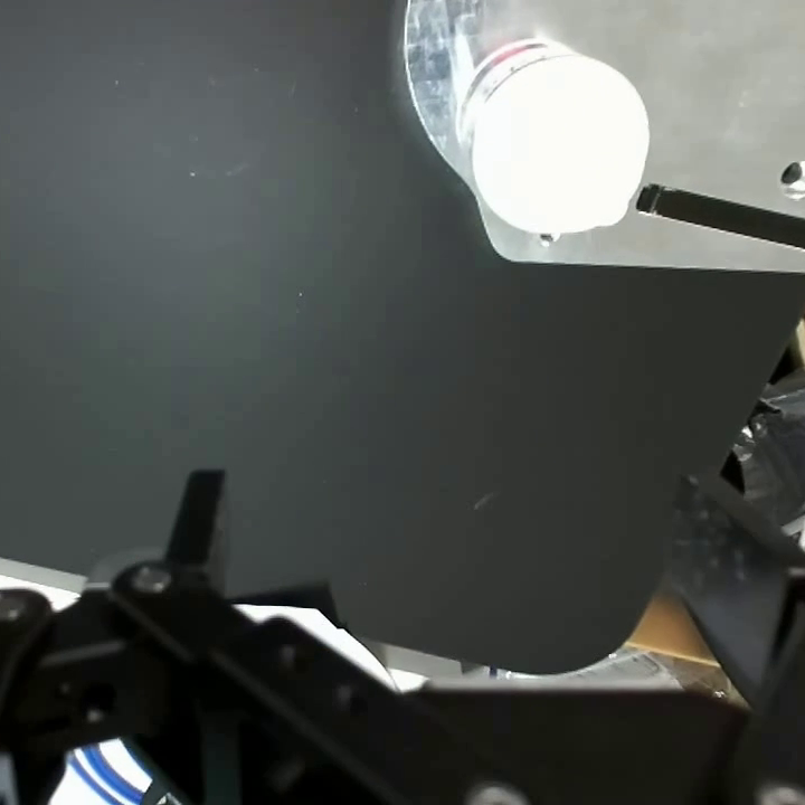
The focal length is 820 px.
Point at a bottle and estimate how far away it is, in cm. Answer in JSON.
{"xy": [565, 140], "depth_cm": 24.7}
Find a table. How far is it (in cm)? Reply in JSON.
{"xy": [29, 278], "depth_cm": 40.9}
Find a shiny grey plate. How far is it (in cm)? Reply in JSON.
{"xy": [744, 100], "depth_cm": 32.1}
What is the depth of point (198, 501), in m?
0.14
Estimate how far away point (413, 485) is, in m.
0.44
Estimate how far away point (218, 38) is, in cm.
34.8
